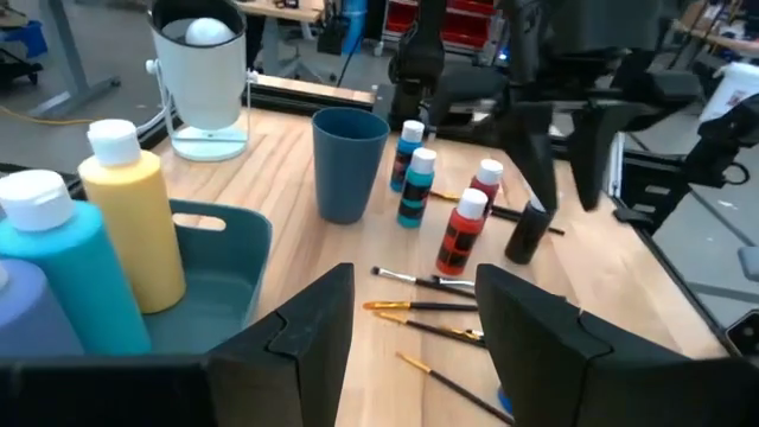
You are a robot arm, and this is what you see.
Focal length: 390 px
Forward distance along the gripper's axis, fingertips to the red bottle near column 467, row 220, in millimetres? A rough figure will do. Answer: 265 millimetres
Am I closer to the teal tray near column 225, row 254 or to the blue bottle near column 420, row 176? Answer: the teal tray
How far must you still advance to be level with the dark blue cup near column 349, row 148, in millimetres? A rough figure will do. Answer: 296 millimetres
How far apart sideways are the gripper tips and the dark blue cup near column 349, row 148, and in what direction, in millimetres? A rough figure will do. Answer: left by 45 millimetres
Looking at the image, how far left or right of the fingertips is the red bottle near column 467, row 220, in millimetres? A rough figure will do. Answer: right by 74 millimetres
